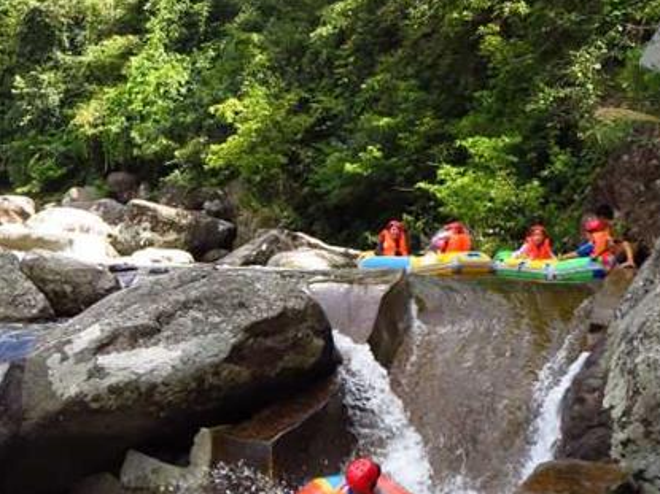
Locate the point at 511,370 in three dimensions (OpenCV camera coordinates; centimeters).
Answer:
(135, 92, 671)

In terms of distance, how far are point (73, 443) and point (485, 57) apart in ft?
34.3

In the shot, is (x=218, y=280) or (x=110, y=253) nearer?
(x=218, y=280)

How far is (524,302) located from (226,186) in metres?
13.8

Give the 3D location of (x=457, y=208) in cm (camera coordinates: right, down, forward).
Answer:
(181, -54, 1279)

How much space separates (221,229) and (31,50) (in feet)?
43.1

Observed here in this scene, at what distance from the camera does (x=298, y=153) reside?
59.8 feet

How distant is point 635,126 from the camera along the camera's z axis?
28.5 feet

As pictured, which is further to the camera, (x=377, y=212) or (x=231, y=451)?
(x=377, y=212)

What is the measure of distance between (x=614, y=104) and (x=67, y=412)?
652 cm

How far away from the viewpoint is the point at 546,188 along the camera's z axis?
40.9ft

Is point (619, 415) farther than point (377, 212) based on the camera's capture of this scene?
No

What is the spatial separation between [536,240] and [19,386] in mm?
5737

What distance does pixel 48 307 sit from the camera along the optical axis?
28.1 feet

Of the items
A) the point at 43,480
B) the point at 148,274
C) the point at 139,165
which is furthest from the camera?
the point at 139,165

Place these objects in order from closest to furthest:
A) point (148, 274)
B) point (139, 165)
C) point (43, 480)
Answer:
point (43, 480), point (148, 274), point (139, 165)

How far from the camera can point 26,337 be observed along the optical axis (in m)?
7.16

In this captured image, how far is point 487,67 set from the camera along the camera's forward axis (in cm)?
1472

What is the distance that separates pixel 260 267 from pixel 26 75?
17.7 m

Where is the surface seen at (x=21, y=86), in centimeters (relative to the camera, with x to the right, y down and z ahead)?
(-952, -495, 2736)

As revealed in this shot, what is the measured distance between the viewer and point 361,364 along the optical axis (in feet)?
23.6

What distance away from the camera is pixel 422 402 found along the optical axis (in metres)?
6.76

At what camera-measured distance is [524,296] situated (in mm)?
7912
